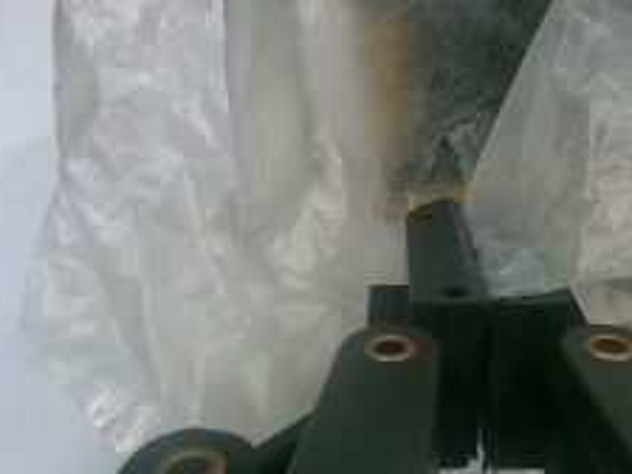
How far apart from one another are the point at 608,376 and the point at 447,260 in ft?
0.107

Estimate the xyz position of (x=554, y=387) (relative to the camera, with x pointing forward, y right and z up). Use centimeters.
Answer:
(7.3, 3.0, -1.9)

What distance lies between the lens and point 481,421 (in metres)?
0.086

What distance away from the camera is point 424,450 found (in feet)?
0.191

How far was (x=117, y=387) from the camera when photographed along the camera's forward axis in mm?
171

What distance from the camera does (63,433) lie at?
17.2cm

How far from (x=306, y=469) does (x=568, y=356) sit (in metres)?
0.036

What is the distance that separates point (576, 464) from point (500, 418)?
0.014 metres

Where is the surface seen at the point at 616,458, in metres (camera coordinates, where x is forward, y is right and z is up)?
(0.057, 0.030, -0.022)

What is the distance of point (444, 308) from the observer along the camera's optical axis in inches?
3.25

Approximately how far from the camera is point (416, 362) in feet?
0.236

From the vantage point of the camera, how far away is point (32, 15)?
12.96 inches

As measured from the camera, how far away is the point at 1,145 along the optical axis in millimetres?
259

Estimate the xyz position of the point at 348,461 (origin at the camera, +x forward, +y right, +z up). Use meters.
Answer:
(0.058, 0.003, -0.022)

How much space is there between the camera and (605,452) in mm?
59
